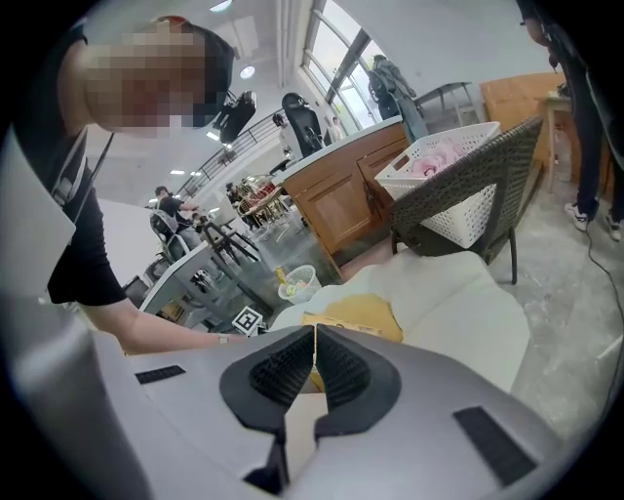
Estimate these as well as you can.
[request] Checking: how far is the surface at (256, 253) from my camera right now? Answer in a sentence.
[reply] The camera is separated from the surface at (256, 253) by 191.9 cm.
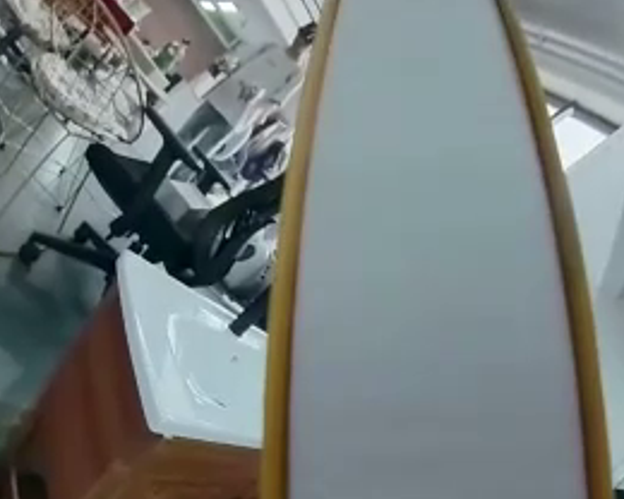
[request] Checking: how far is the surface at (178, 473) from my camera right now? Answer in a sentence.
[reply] The camera is separated from the surface at (178, 473) by 54.0 cm.
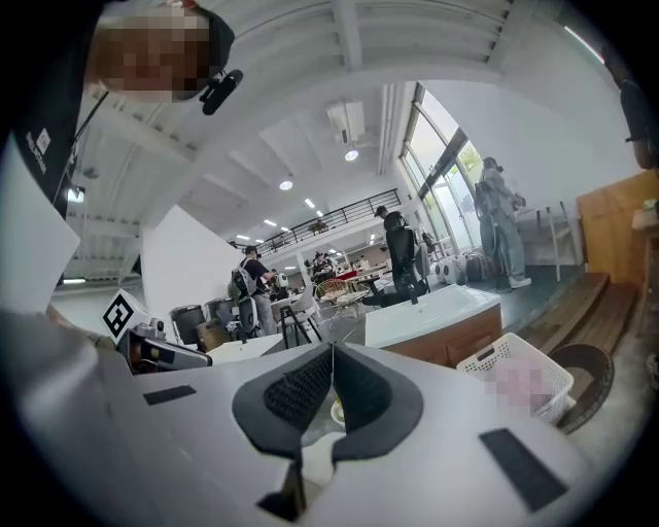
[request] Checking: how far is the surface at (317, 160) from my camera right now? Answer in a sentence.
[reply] The camera is separated from the surface at (317, 160) by 521.9 cm.
